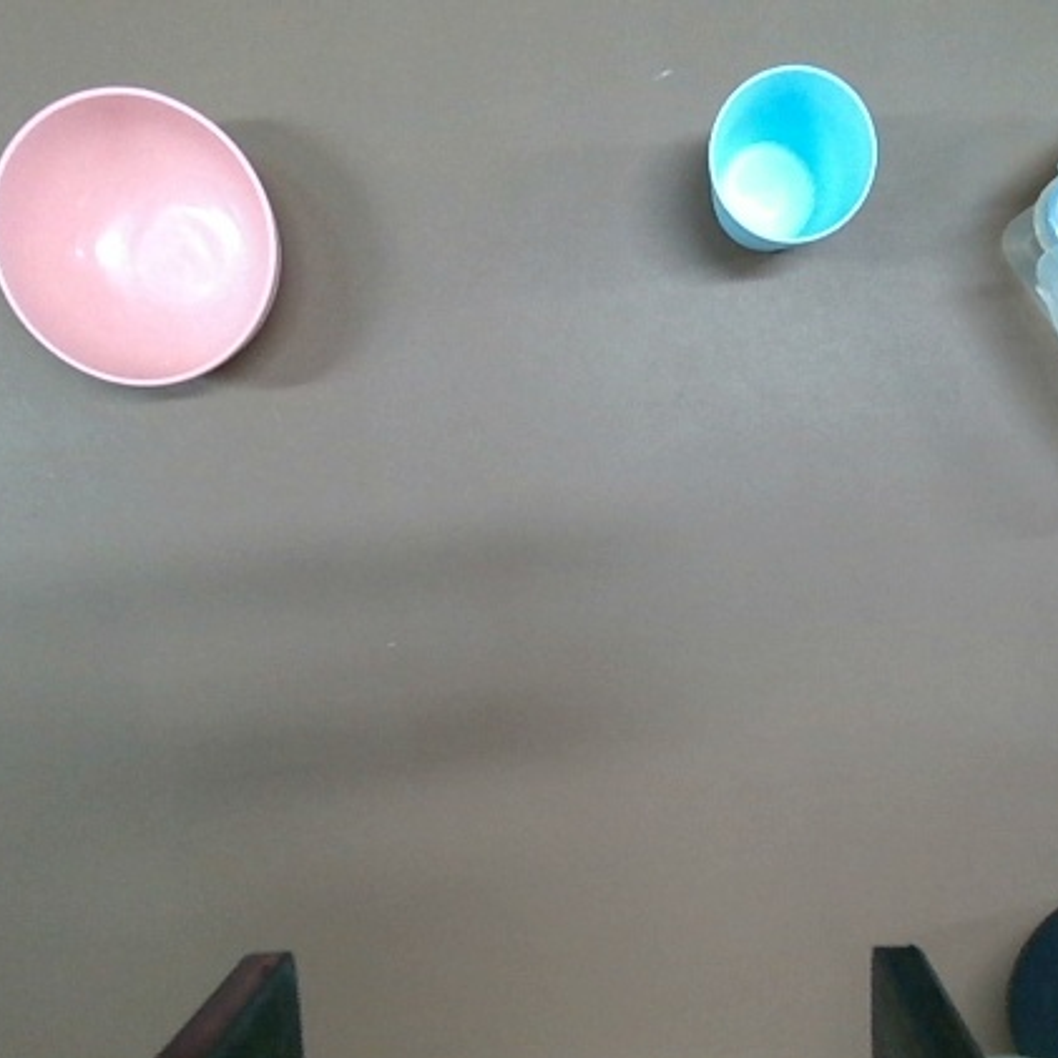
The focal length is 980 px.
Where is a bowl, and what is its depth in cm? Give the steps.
Position in the image: (131, 219)
Edges: (133, 89), (133, 385)
Size in pixels = 385 - 89 = 296 px
True size ~ 13.9 cm
Distance from the camera = focal length * true size / size in pixels = 980 * 13.9 / 296 = 46.0 cm
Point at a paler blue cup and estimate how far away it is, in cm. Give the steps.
Position in the image: (790, 136)
Edges: (792, 66), (792, 245)
Size in pixels = 245 - 66 = 179 px
True size ~ 9.0 cm
Distance from the camera = focal length * true size / size in pixels = 980 * 9.0 / 179 = 49.3 cm
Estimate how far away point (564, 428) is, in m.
0.541
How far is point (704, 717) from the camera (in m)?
0.574
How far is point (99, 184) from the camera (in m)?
0.485
